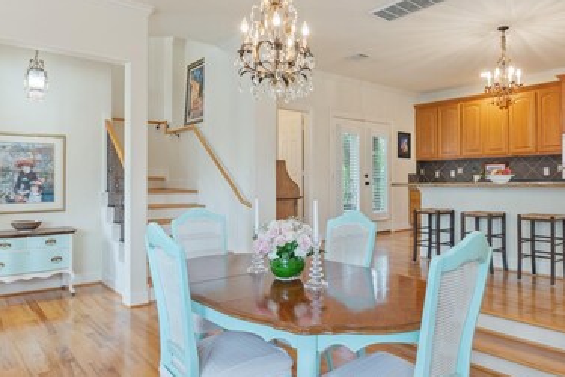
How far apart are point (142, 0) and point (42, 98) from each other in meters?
1.73

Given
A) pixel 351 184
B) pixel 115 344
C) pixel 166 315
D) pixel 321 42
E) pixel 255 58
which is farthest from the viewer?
pixel 351 184

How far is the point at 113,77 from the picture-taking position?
6.52 m

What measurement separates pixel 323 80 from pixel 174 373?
566cm

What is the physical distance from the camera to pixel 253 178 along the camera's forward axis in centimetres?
524

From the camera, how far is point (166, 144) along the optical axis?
7.16 metres

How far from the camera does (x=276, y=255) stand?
6.80 feet

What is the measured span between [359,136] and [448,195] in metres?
2.60

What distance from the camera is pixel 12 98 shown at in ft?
16.1

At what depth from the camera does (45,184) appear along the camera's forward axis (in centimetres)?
509

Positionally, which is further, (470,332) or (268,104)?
(268,104)

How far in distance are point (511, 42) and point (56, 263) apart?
5923mm

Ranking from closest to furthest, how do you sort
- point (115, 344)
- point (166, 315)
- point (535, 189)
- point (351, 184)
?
1. point (166, 315)
2. point (115, 344)
3. point (535, 189)
4. point (351, 184)

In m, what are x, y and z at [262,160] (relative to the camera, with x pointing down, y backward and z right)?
(-0.35, -5.29, -0.22)

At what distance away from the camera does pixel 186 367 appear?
1.76 metres

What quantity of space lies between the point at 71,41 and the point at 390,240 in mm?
5088

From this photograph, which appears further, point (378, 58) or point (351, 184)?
point (351, 184)

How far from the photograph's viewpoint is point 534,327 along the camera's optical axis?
111 inches

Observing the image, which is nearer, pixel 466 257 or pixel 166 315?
pixel 466 257

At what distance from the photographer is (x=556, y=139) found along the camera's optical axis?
617 centimetres

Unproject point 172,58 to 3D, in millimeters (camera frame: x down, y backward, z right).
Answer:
(-2211, -7297, -1827)

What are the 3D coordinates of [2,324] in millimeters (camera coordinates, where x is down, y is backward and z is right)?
(1149, -3854, -2358)

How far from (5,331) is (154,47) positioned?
5.27 metres
